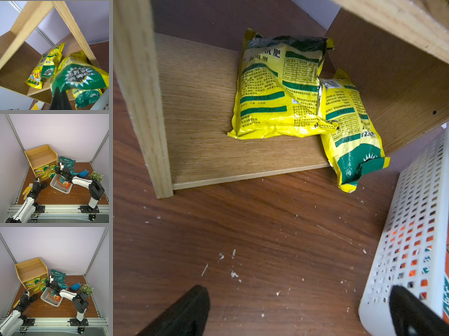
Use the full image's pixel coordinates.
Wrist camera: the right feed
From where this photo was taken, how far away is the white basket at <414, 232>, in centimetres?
19.5 cm.
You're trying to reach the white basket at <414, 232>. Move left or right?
Right.
